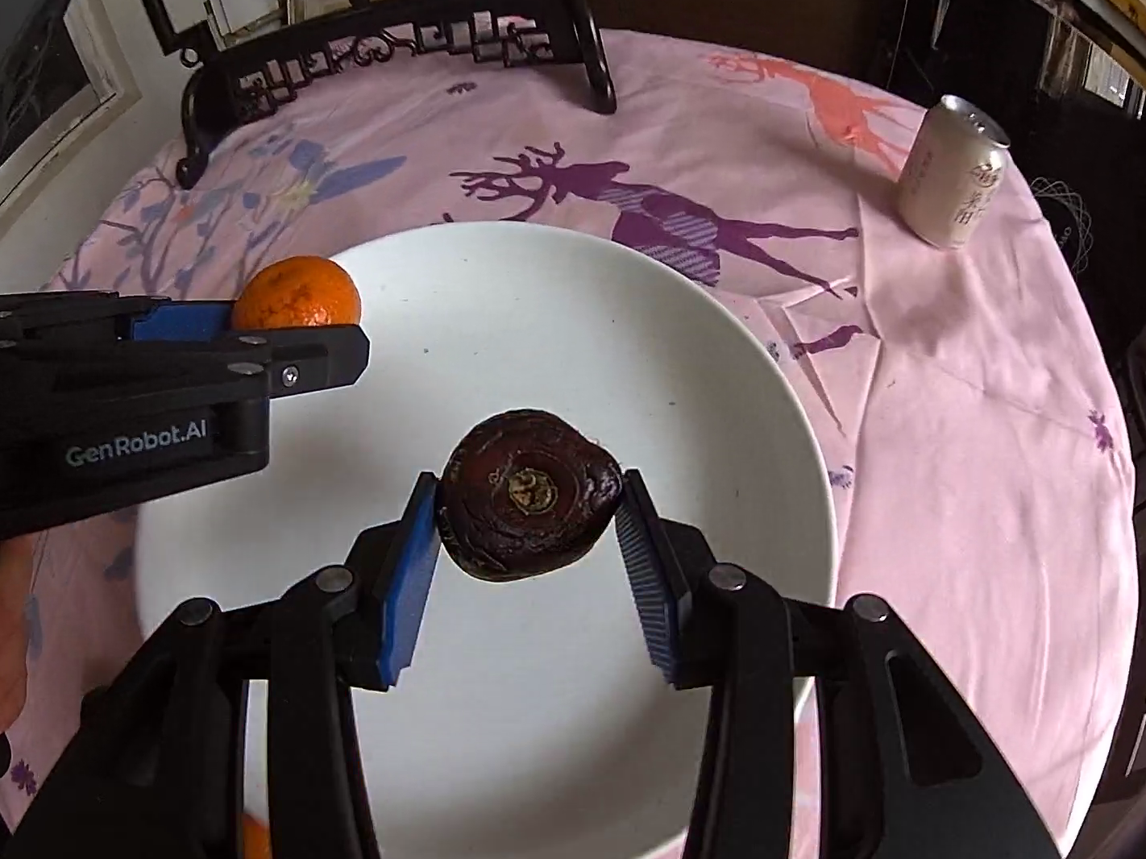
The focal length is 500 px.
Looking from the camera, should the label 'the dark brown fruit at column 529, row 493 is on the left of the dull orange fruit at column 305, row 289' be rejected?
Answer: Yes.
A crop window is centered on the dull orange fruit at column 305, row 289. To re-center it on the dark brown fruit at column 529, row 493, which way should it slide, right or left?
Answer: Right.
